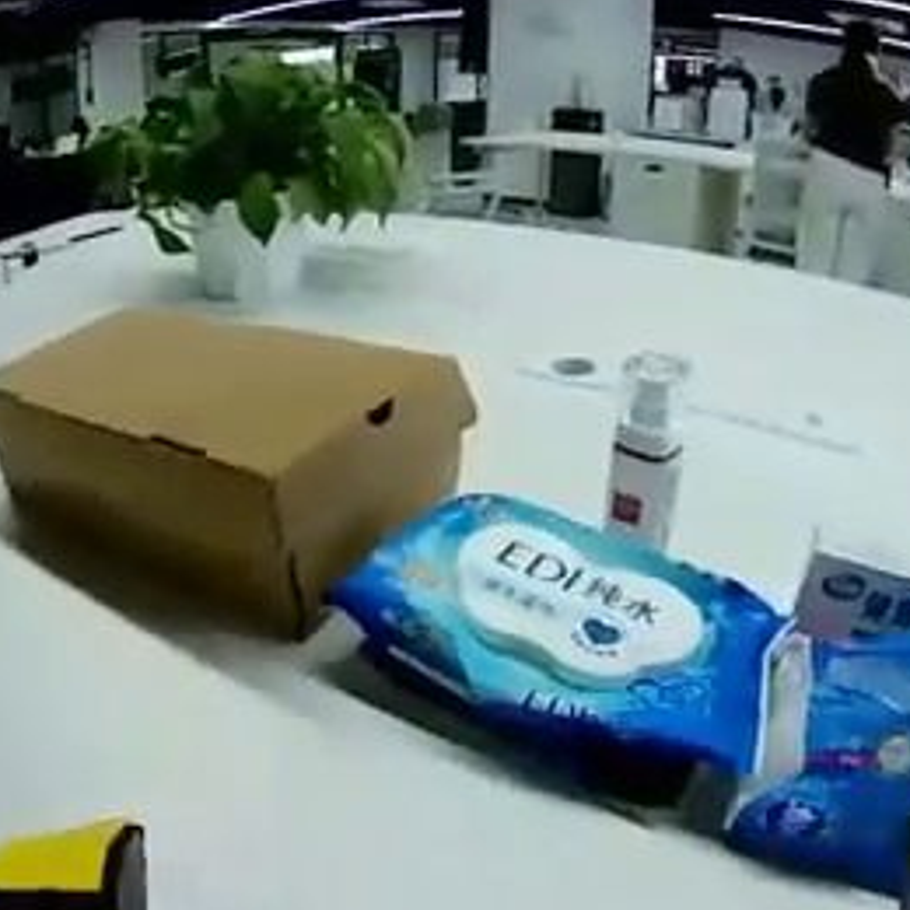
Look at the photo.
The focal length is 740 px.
### From the camera's view, to reach the blue wipes pack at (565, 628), which way must the potted plant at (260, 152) travel horizontally?
1: right 2: left
1

### For the small spray bottle, the stationary target, which direction must the potted plant be moved horizontally in the image?
1: right 2: left
1

### The potted plant doesn't move, so does the small spray bottle have to travel farther from the camera or closer to the camera to get to it?
1: farther 2: closer
1

### Measured from the camera, is the potted plant closer or farther than the blue wipes pack?
1: farther 2: closer
1

